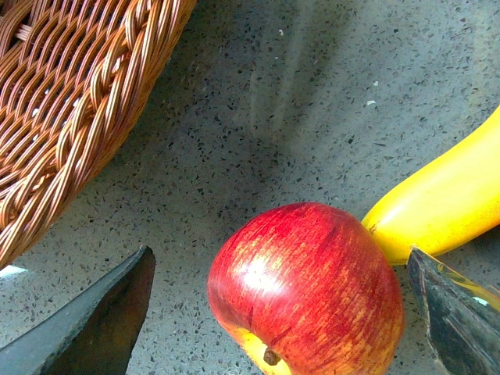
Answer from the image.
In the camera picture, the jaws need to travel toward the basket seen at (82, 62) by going up.
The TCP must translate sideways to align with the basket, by 9.8 cm left.
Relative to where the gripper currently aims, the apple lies 0.8 cm right and 0.3 cm down.
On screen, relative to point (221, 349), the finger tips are higher.
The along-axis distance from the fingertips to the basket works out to 10.0 cm.
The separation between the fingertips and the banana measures 8.2 cm.
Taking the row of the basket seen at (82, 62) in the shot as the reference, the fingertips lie below it.
